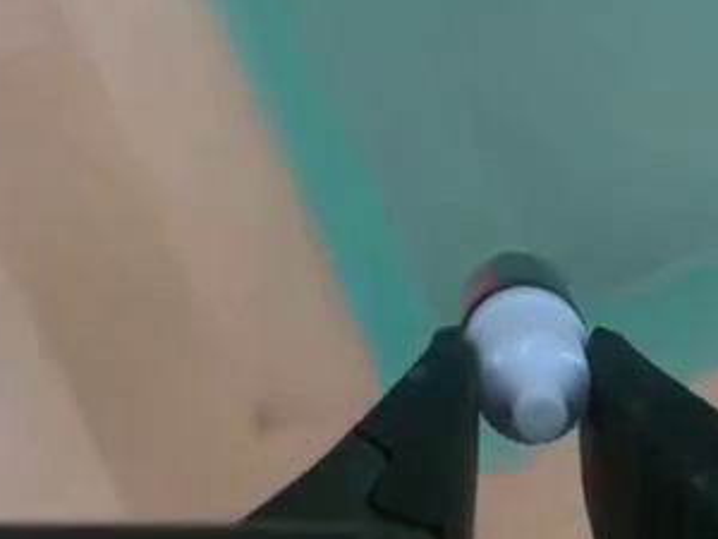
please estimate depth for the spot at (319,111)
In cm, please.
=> 22.1 centimetres
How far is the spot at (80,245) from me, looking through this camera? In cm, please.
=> 23.3 centimetres
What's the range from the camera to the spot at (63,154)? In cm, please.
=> 23.0 centimetres
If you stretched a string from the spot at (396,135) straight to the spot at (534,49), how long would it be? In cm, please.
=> 4.6 centimetres
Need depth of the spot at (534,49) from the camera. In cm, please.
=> 21.1 centimetres
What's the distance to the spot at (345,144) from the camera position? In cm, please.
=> 22.1 centimetres
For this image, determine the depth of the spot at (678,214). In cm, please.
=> 21.3 centimetres
